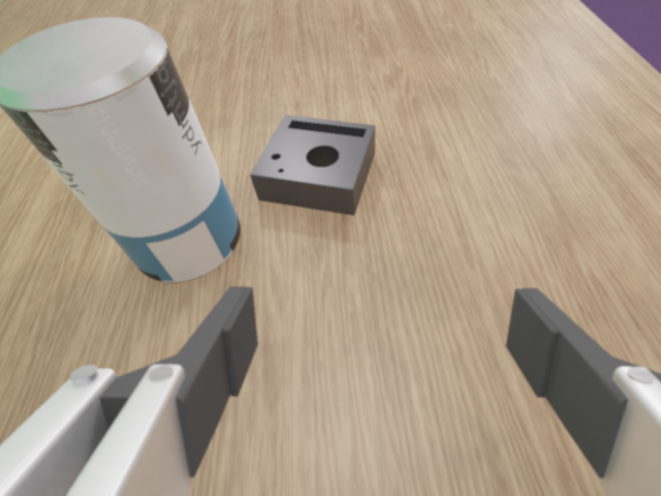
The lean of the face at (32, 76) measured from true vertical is 90°.
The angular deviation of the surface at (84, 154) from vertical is 0°.
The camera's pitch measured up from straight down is 37°.
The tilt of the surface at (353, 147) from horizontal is 0°.
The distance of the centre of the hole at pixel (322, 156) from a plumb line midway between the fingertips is 5.9 inches.
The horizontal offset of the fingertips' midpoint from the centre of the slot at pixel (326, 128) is 7.0 inches.
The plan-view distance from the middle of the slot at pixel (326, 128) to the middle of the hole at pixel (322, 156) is 1.2 inches.
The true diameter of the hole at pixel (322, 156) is 0.9 inches.
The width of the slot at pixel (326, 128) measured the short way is 0.4 inches.
